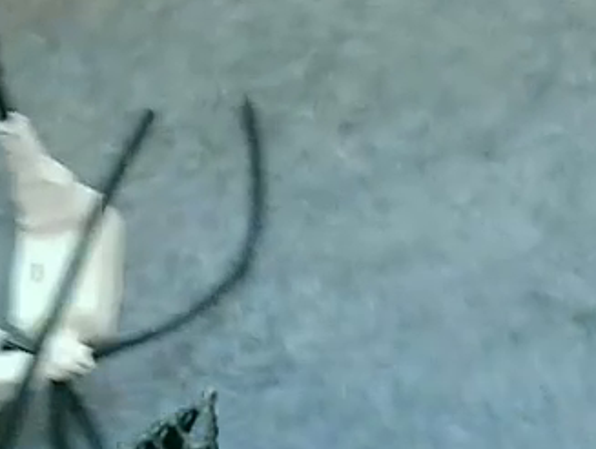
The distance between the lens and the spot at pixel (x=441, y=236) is 26.8 cm.
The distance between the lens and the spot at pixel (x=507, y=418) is 22.6 cm.
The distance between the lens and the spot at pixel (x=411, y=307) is 25.4 cm.
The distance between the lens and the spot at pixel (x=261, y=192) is 29.6 cm.
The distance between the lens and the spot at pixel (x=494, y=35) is 32.0 cm.
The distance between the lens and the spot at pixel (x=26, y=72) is 37.1 cm.
